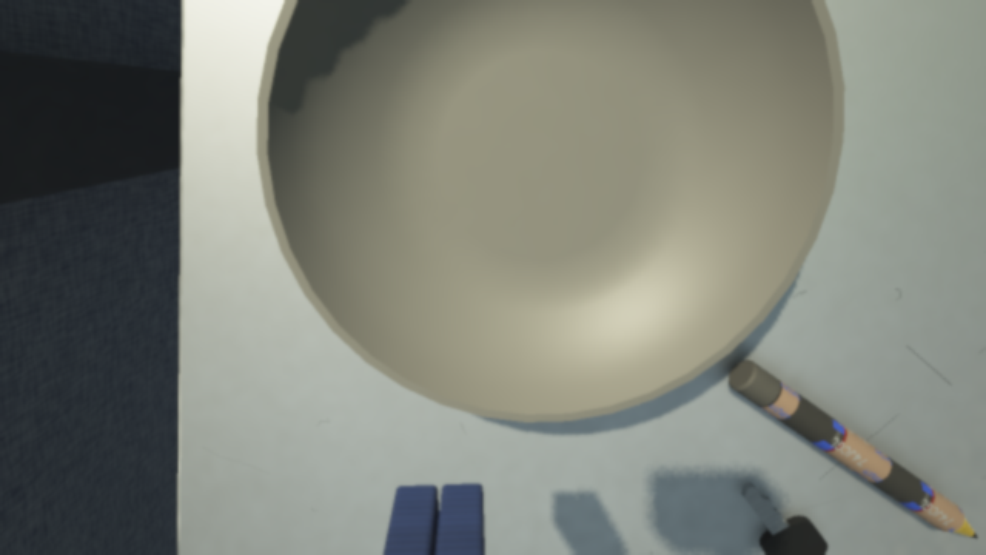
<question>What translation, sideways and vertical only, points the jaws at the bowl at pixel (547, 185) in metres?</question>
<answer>That's 0.031 m to the right and 0.047 m up.</answer>
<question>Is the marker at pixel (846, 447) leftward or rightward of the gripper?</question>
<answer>Going by the photo, right.</answer>
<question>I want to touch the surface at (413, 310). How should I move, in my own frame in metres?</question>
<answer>0.015 m to the left, 0.007 m up and 0.083 m forward, relative to the hand.</answer>
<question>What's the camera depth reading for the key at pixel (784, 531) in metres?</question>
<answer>Around 0.227 m.</answer>
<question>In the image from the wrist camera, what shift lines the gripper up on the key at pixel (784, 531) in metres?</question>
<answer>I'd say 0.141 m to the right and 0.104 m down.</answer>
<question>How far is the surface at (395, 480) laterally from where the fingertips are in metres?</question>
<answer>That's 0.029 m to the left.</answer>
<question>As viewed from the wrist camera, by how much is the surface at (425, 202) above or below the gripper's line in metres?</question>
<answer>Just 0.042 m up.</answer>
